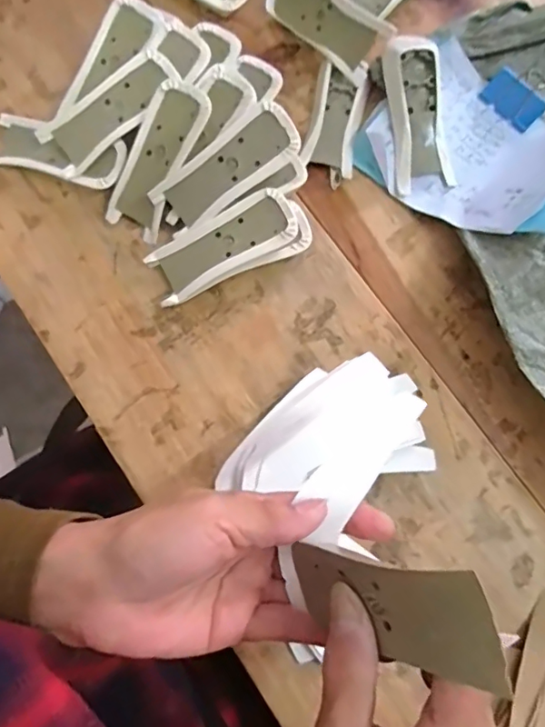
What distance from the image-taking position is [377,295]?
41.6 cm

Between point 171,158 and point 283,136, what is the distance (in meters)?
0.089

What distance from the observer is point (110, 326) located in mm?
400

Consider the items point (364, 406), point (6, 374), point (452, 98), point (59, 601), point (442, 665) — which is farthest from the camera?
point (6, 374)

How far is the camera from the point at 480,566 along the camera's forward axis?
14.56 inches

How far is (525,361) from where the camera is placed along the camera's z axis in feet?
1.194

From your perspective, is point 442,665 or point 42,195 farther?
point 42,195

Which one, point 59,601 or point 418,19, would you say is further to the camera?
point 418,19

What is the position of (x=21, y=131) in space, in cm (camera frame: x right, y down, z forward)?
(-20.9, -19.3, 43.2)

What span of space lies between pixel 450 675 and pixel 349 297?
0.923 ft

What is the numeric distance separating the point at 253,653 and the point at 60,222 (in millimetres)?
356

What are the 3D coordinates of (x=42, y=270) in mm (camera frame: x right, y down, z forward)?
(-182, -73, 409)

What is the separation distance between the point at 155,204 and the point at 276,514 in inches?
10.50

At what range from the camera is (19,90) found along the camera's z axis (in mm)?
445

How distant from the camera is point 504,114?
17.52 inches

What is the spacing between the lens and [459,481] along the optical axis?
0.383 meters

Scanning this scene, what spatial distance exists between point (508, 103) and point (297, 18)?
195 mm

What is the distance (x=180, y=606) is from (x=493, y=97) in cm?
46.0

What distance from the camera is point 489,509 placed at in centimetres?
37.9

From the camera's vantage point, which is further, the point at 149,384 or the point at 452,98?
the point at 452,98

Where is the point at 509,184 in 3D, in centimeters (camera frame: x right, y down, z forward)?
(18.9, -14.3, 41.3)

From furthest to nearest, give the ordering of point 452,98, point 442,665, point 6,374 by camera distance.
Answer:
point 6,374
point 452,98
point 442,665

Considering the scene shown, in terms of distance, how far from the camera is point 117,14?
0.427 metres
